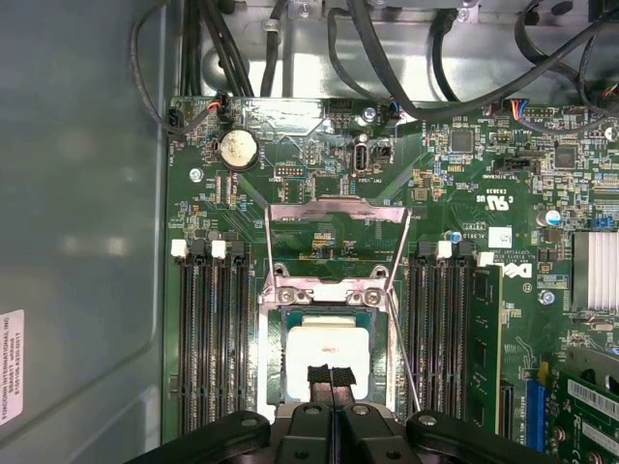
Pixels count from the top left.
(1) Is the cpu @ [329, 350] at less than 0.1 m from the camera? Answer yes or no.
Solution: no
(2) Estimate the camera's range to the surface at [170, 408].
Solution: 0.211 m
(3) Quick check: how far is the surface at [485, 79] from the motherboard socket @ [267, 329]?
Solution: 0.194 m
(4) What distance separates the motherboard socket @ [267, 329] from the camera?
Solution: 0.210 m
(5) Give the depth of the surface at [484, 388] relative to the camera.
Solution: 0.190 m
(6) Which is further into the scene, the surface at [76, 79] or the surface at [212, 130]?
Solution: the surface at [212, 130]
